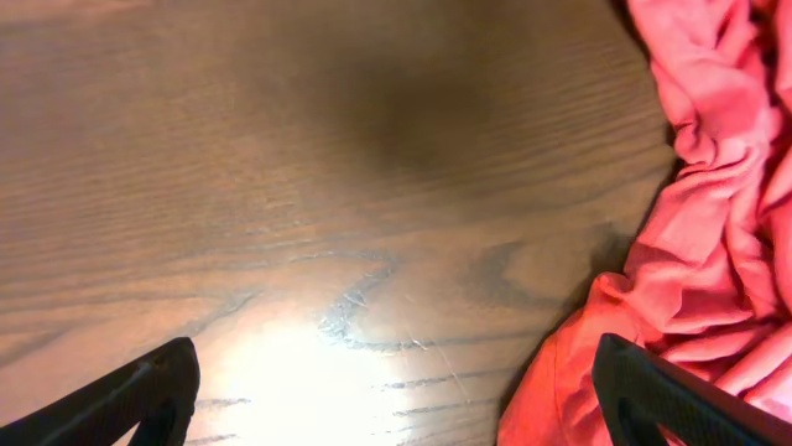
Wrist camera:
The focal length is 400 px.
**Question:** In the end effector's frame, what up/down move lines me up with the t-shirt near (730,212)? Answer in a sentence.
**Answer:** The TCP, moving up or down in the gripper's own frame to center on the t-shirt near (730,212), needs to go 24 millimetres down.

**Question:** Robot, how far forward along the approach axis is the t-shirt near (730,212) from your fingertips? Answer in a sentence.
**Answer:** The remaining forward travel before the fingers are even with the t-shirt near (730,212) is 151 millimetres.

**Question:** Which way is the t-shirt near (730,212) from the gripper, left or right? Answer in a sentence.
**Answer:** To grasp the t-shirt near (730,212), the jaws have to slide right.

